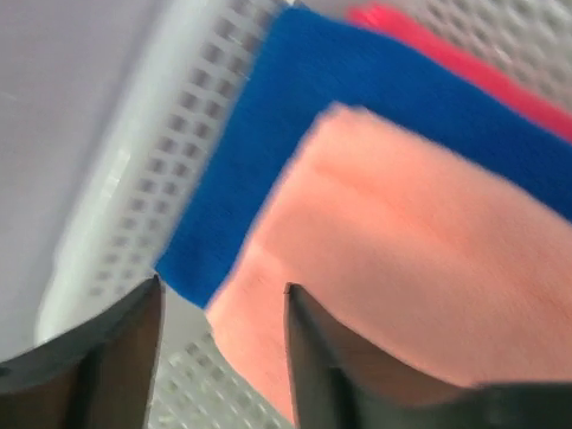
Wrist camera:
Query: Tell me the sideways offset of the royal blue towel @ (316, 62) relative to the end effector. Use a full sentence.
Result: The left/right gap between the gripper fingers and the royal blue towel @ (316, 62) measures 0.033m right.
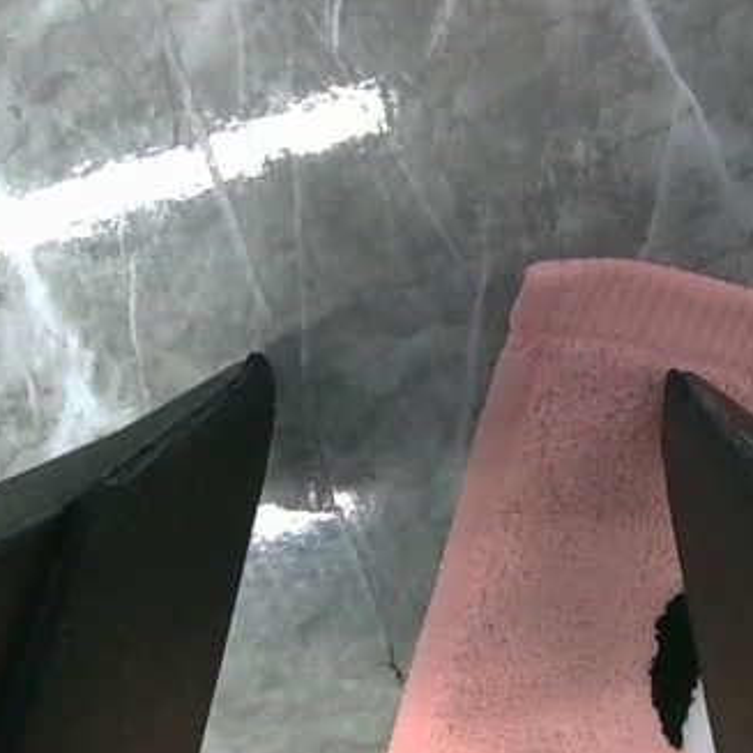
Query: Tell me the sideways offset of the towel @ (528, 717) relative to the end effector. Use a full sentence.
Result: The left/right gap between the gripper fingers and the towel @ (528, 717) measures 0.011m right.
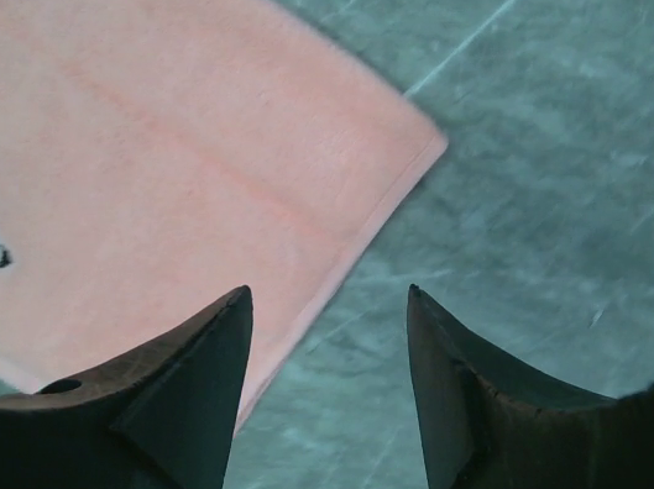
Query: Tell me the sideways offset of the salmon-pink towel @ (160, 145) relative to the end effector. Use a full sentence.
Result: The left/right gap between the gripper fingers and the salmon-pink towel @ (160, 145) measures 0.081m left.
